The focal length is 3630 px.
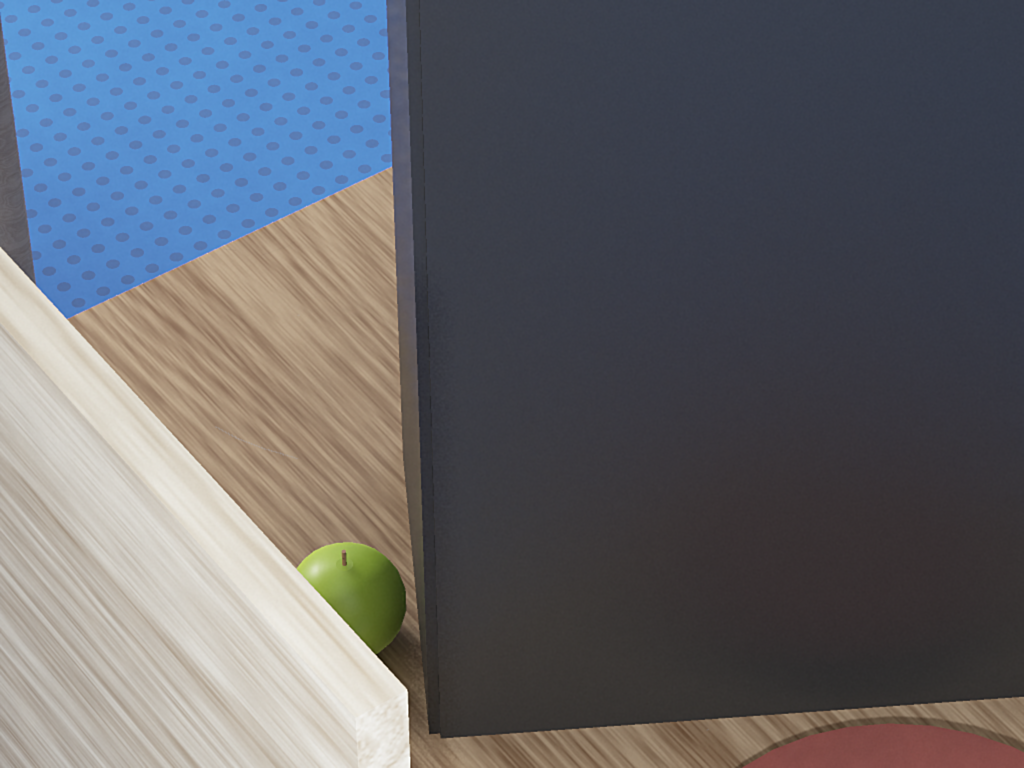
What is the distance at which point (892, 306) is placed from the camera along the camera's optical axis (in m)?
1.718

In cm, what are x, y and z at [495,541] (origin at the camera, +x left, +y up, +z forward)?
(0.8, -7.8, 180.8)

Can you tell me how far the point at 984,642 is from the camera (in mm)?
1895

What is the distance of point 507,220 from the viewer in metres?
1.658

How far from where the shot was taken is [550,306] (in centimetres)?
169.8

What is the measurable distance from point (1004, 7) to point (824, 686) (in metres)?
0.454

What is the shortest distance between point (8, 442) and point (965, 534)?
0.647 m

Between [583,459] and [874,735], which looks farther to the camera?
[874,735]

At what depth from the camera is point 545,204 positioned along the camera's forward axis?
165.3 centimetres

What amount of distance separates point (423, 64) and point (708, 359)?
23.3 centimetres

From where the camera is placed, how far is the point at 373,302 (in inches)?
84.61

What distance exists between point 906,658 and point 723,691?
97 mm

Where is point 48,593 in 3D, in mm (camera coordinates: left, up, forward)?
(176, -80, 1381)

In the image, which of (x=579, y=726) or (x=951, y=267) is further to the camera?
(x=579, y=726)

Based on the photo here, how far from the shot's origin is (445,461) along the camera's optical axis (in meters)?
1.764

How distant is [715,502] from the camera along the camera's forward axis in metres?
1.802

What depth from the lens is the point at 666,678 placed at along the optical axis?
1893 mm

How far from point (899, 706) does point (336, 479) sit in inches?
13.69

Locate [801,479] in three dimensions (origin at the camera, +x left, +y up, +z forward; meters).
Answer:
(-0.143, -0.047, 1.796)

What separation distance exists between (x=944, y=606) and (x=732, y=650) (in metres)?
0.112
